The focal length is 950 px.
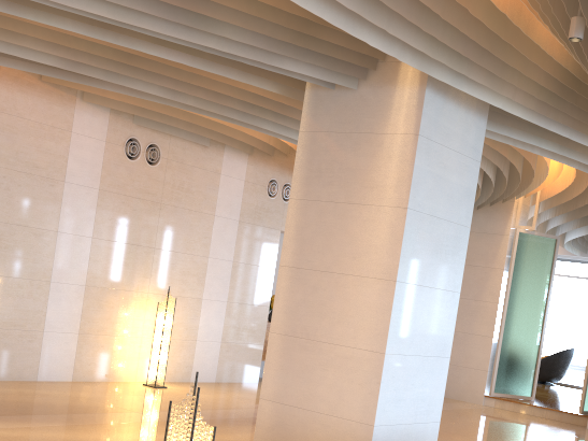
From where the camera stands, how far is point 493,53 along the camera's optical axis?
7.76 meters

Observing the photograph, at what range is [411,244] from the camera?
8256 millimetres

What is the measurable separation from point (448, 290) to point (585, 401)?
922 centimetres

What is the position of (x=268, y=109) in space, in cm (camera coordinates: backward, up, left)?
(-1129, 128, 30)

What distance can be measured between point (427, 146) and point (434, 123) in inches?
9.0

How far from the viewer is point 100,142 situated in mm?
12742

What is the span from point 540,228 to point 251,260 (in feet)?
31.0

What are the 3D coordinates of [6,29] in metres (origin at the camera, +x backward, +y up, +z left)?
(-9.11, 1.78, 2.70)

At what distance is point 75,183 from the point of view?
12.4 m

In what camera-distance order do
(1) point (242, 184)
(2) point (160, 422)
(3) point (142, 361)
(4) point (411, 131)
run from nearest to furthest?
(4) point (411, 131), (2) point (160, 422), (3) point (142, 361), (1) point (242, 184)

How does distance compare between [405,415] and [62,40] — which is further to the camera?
[62,40]

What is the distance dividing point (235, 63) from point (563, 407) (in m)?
11.7

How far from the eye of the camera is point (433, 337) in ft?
28.7

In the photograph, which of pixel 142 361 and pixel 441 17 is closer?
pixel 441 17

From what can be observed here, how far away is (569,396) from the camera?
2088cm

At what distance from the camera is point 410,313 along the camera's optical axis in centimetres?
836

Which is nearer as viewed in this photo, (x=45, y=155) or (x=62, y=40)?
(x=62, y=40)

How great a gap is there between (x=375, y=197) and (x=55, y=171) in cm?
536

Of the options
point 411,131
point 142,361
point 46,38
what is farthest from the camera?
point 142,361

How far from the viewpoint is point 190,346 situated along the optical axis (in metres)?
14.5

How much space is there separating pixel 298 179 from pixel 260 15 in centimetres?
173

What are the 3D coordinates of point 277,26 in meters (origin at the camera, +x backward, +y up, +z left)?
(-7.92, 1.56, 0.13)

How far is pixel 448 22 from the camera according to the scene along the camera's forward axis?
23.3ft
